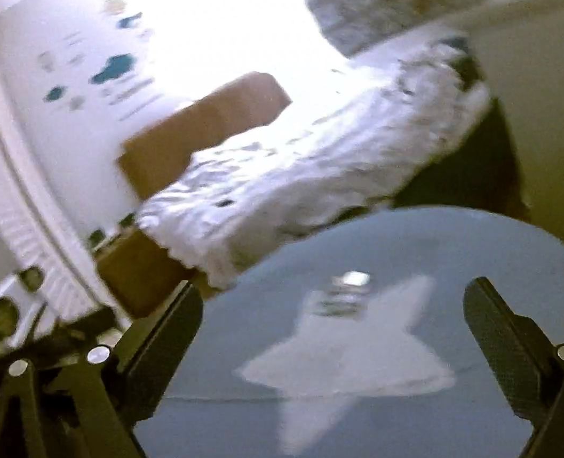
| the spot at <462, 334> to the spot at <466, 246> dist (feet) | 0.4 |
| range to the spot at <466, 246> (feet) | 1.0 |
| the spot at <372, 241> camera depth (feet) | 1.4 |
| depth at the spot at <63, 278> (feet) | 4.0 |
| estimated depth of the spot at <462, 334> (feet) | 0.8 |
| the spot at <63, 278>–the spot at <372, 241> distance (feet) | 4.4 |
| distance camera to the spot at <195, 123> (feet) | 8.3 |
